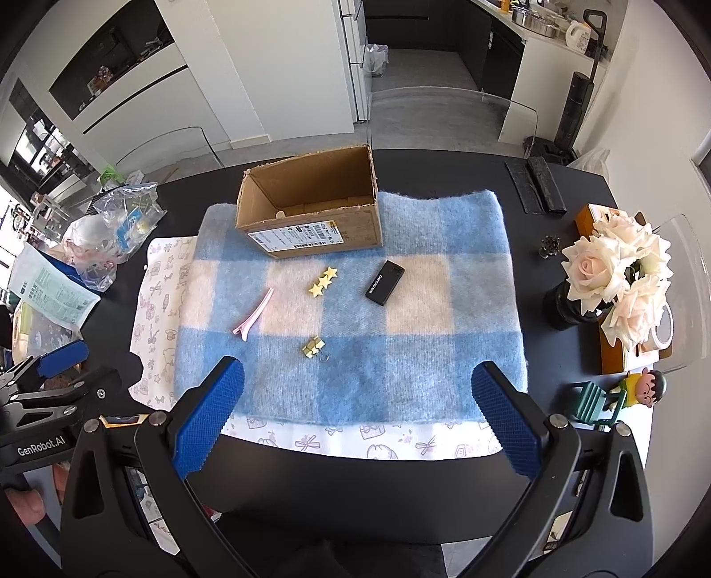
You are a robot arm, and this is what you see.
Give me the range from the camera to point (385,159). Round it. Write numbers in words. fifty-five centimetres
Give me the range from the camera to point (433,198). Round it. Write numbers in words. fifty centimetres
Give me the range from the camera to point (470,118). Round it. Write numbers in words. one hundred fifty-seven centimetres
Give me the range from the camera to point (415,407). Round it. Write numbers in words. thirty-five centimetres
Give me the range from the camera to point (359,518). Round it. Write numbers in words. thirty-two centimetres
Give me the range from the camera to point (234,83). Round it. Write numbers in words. one hundred nineteen centimetres
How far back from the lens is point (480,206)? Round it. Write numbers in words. forty-five centimetres
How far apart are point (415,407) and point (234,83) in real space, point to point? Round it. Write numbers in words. one hundred seventy-nine centimetres
